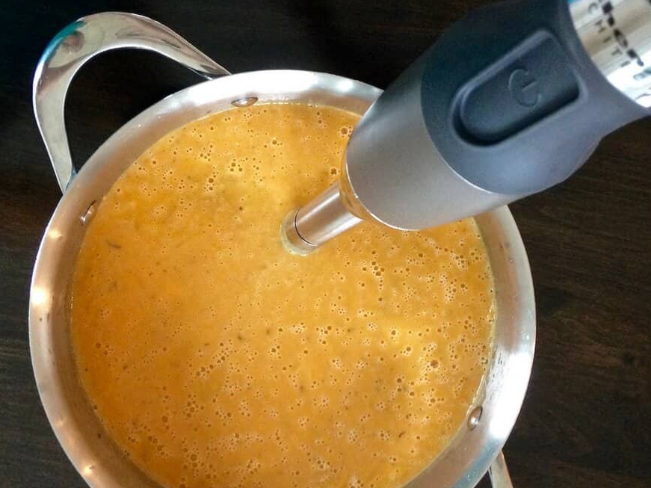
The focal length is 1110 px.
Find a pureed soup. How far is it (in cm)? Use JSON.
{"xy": [271, 324], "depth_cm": 57.5}
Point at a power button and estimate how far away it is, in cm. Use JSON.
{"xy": [516, 91], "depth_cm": 34.4}
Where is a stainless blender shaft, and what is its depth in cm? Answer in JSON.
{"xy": [317, 222], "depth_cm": 51.0}
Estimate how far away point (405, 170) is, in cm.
37.7
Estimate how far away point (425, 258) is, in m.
0.59
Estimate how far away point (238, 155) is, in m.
0.57
